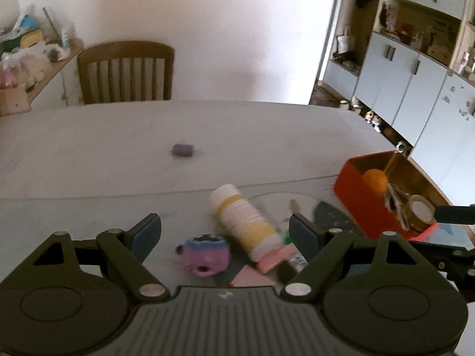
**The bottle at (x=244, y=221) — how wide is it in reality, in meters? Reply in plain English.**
Edge to edge, the bottle at (x=244, y=221) spans 0.044 m.

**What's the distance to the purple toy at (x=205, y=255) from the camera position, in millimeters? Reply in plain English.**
In this image, the depth of the purple toy at (x=205, y=255) is roughly 246 mm.

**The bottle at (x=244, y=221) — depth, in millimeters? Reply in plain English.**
From the lens, the bottle at (x=244, y=221) is about 292 mm away.

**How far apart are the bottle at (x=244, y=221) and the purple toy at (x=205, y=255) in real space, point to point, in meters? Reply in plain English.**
From the bottle at (x=244, y=221) to the purple toy at (x=205, y=255) it is 0.068 m.

